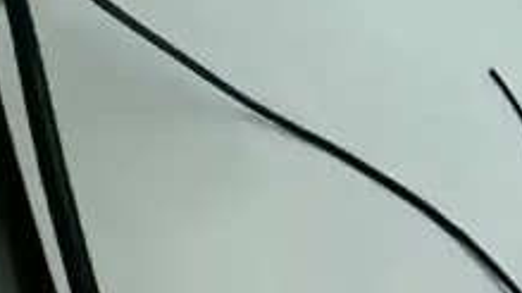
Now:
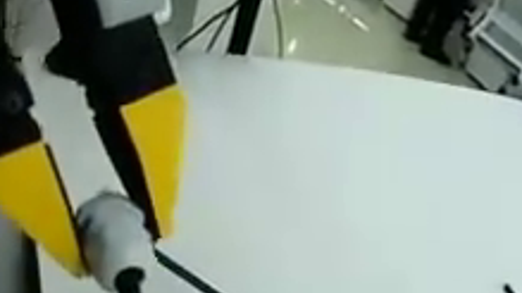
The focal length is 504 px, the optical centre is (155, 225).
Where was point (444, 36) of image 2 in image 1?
out of view
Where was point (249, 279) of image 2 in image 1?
[209, 53]
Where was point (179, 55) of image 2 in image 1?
out of view
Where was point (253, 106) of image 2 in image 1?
out of view
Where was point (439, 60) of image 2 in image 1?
out of view
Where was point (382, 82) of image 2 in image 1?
out of view
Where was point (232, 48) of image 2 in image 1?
out of view
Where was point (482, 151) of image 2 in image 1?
out of view
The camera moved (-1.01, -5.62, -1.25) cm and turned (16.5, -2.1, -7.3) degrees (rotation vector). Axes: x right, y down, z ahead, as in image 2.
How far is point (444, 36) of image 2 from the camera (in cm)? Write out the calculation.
Match in image 1: out of view, so can't triangulate
Depth ≈ 305.0 cm
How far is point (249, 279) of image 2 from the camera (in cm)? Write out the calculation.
Match in image 1: (209, 53)
Lens distortion: too large to triangulate
Depth ≈ 38.5 cm
